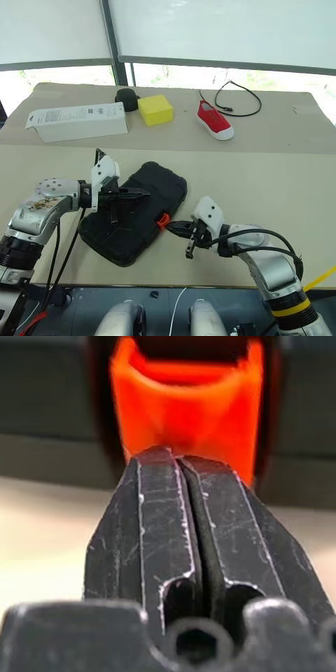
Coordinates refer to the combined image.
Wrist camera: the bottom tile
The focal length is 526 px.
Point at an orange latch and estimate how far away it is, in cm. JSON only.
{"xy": [186, 401], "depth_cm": 8.6}
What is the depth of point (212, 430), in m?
0.094
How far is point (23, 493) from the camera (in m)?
0.155
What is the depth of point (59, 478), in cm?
13.5
